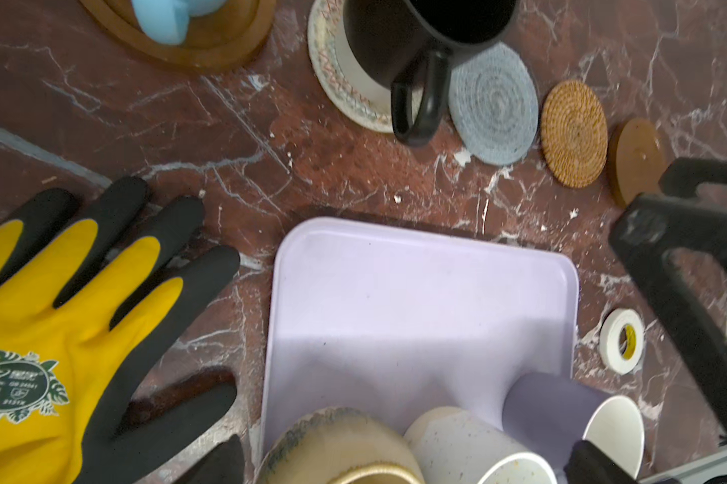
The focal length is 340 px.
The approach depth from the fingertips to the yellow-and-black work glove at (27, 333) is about 0.072 m.
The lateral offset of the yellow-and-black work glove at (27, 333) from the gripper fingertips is 0.177 m to the left.
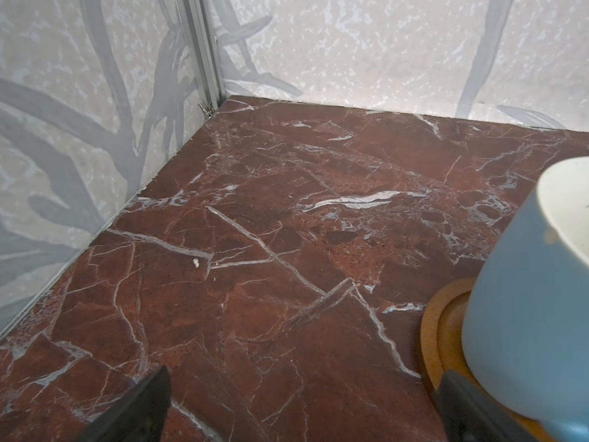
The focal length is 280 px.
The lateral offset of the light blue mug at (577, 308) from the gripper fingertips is 0.087 m to the right.
